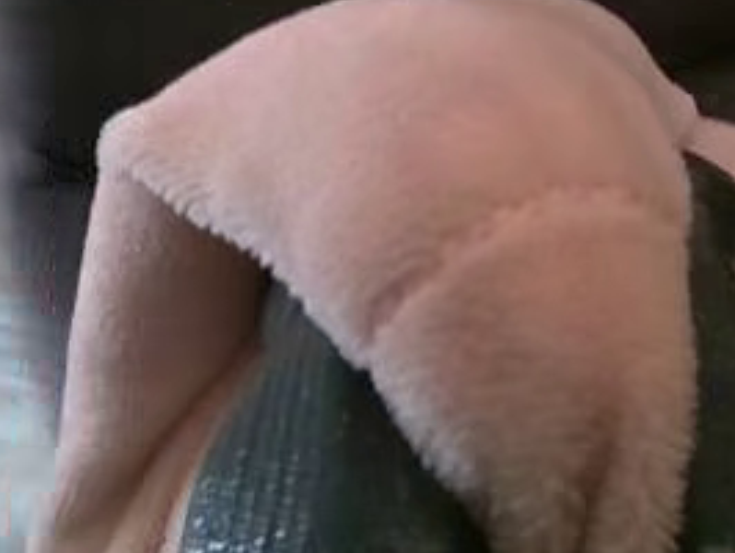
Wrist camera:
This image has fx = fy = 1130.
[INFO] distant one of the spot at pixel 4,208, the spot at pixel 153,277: The spot at pixel 4,208.
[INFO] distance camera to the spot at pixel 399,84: 0.07 metres.
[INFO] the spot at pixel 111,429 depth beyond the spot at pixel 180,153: 0.02 metres.
